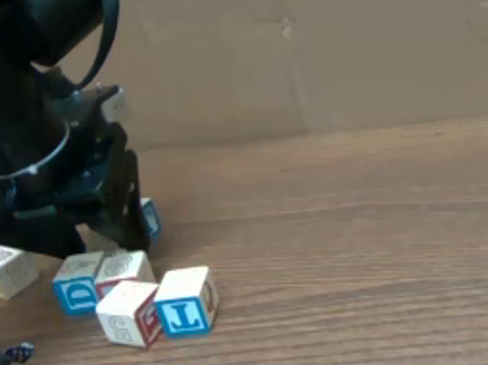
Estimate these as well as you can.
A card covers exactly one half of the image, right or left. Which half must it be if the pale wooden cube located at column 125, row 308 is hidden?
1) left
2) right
1
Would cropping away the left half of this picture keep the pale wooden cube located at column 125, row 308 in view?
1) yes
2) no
2
